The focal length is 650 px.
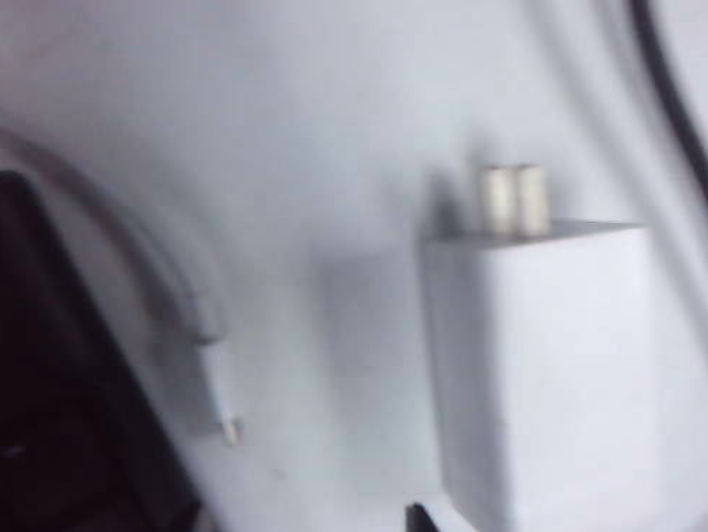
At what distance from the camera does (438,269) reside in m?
0.151

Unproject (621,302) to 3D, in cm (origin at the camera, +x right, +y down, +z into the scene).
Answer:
(5.9, 0.8, 14.3)

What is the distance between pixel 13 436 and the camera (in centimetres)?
11.5

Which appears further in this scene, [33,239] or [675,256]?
[675,256]

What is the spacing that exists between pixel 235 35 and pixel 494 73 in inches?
2.49

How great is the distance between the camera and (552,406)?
14.0 cm

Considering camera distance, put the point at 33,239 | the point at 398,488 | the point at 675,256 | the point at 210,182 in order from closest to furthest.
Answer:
1. the point at 33,239
2. the point at 210,182
3. the point at 398,488
4. the point at 675,256

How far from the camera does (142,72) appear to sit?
13.1 cm

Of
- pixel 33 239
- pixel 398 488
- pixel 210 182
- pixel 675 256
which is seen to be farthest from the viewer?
pixel 675 256

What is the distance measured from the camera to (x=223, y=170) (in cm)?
13.8

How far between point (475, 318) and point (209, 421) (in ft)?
0.204

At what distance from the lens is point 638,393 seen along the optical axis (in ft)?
0.483

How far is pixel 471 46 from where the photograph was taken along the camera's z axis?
155mm

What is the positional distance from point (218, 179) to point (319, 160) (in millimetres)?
23

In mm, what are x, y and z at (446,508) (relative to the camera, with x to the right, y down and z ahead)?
(24, 61, 165)

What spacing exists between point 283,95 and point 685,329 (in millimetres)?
133

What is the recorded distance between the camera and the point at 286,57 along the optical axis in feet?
0.460

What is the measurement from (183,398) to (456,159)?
0.274 feet

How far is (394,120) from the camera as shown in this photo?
5.92 inches

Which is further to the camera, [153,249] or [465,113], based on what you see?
[465,113]

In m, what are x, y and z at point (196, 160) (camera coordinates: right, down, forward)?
(-0.033, -0.022, 0.136)

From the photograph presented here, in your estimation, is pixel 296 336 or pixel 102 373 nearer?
pixel 102 373

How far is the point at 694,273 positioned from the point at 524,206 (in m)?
0.068
